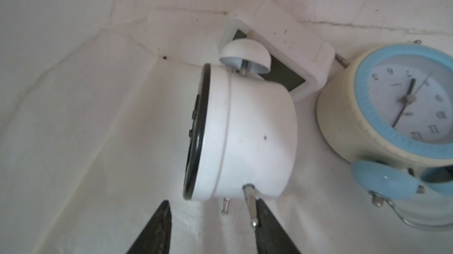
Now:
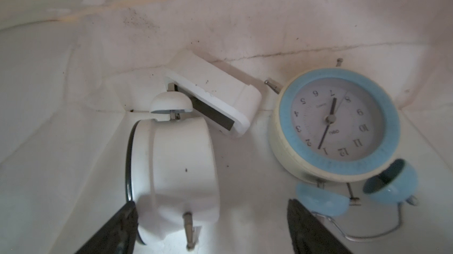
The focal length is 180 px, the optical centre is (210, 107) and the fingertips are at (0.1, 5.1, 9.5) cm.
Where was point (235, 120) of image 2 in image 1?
[309, 79]
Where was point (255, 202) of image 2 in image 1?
[299, 177]
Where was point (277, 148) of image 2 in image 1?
[335, 121]
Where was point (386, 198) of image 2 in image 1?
[452, 190]
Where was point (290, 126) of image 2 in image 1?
[366, 98]
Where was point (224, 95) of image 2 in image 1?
[304, 49]
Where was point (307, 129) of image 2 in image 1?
[377, 106]
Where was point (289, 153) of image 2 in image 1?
[360, 127]
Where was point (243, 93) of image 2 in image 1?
[321, 51]
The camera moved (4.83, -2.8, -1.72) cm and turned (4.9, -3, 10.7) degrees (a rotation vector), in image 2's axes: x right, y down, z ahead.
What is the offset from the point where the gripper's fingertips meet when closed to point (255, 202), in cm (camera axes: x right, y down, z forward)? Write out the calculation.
In image 1: (299, 177)
Lens distortion: small
Corrected for the turn = (299, 177) rotated by (-4.9, 3, -10.7) degrees = (328, 178)
Shift in x = 328 - 255 = 73 px
Pixels from centre = 328 - 210 = 118 px
Depth = (focal length * move right - pixels from centre * move ahead) / shift = (180 * 4.83 - 118 * (-1.72)) / 73 = (869.4 - (-202.96)) / 73 = 1072.36 / 73 = 14.7 cm
Right of the camera ~ 3.7 cm
Down from the camera ~ 7.3 cm
From the fingertips = (right, down, depth) - fingertips = (3.7, 7.3, 14.7) - (0.1, 5.1, 9.5) = (3.6, 2.2, 5.2) cm
Would closing now pinch that exact spot? no
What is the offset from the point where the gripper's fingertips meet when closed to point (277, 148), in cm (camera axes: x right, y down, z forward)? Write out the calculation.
In image 1: (335, 121)
Lens distortion: small
Corrected for the turn = (335, 121) rotated by (-4.9, 3, -10.7) degrees = (352, 112)
Shift in x = 352 - 277 = 75 px
Pixels from centre = 352 - 210 = 142 px
Depth = (focal length * move right - pixels from centre * move ahead) / shift = (180 * 4.83 - 142 * (-1.72)) / 75 = (869.4 - (-244.24)) / 75 = 1113.64 / 75 = 14.8 cm
Right of the camera ~ 5.5 cm
Down from the camera ~ 3.2 cm
From the fingertips = (right, down, depth) - fingertips = (5.5, 3.2, 14.8) - (0.1, 5.1, 9.5) = (5.4, -1.9, 5.3) cm
Would closing now pinch that exact spot? no
